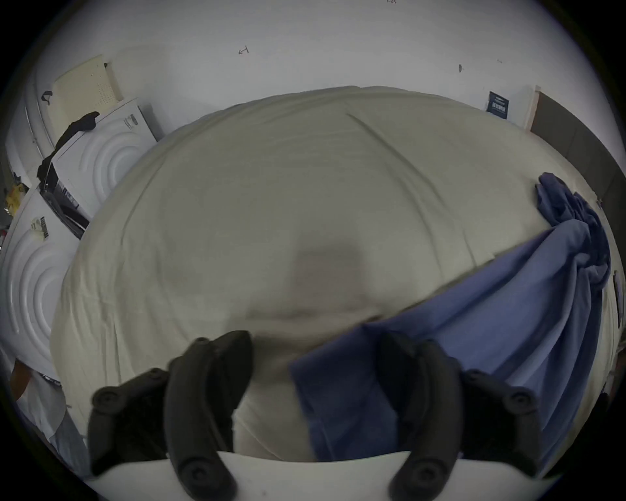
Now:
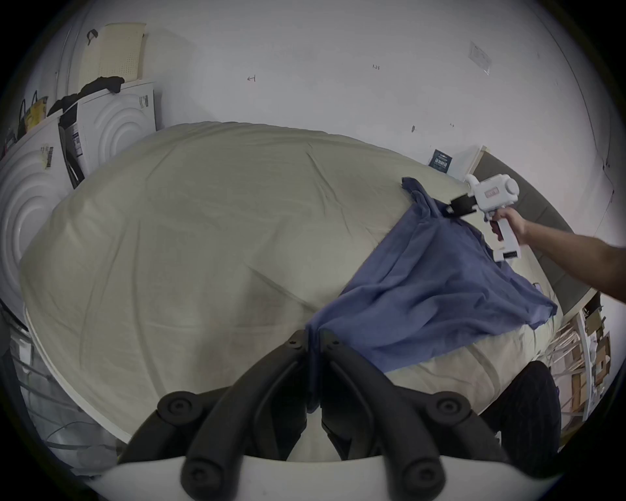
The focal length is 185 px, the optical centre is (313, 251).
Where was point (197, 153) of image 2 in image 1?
[186, 160]
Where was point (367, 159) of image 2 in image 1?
[432, 111]
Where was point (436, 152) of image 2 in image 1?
[491, 94]
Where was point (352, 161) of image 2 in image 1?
[418, 116]
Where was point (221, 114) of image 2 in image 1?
[223, 101]
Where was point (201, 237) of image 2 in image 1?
hidden
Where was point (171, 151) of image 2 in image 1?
[158, 169]
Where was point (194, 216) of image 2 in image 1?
[168, 311]
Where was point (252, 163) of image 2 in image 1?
[262, 152]
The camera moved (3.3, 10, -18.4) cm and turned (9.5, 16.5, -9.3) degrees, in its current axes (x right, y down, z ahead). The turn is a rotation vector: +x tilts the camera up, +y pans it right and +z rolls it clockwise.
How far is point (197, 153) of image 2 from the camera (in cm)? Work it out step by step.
In image 1: (186, 160)
Lens distortion: too large to triangulate
Estimated depth ~ 42.2 cm
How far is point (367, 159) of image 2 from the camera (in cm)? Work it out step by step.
In image 1: (432, 111)
Lens distortion: too large to triangulate
Estimated depth ~ 61.3 cm
